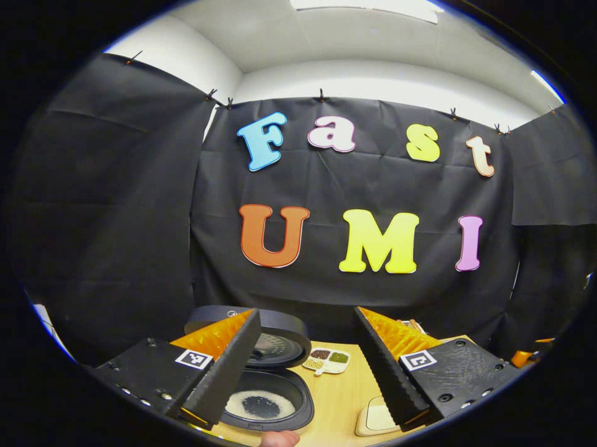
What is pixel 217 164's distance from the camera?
88.9 centimetres

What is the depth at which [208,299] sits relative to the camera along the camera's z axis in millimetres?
851

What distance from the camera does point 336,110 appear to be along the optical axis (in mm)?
830

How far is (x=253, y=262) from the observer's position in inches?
32.80

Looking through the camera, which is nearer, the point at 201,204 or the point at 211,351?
the point at 211,351

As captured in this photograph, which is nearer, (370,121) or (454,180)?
(454,180)

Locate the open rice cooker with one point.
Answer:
(262, 403)

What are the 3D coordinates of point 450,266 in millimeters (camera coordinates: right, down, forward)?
(640, 206, 643)

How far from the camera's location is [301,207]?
2.718 ft

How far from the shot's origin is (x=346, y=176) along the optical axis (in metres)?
0.807

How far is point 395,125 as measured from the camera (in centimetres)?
76.7

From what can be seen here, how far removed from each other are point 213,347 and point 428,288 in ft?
2.832

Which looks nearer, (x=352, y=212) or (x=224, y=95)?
(x=352, y=212)

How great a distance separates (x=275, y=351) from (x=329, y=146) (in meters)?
0.867

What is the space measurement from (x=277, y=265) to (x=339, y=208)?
0.376 metres

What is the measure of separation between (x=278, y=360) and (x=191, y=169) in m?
0.924

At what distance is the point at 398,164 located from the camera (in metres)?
0.762

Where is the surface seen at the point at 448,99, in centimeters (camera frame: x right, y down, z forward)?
(97.2, -97.0, 77.3)
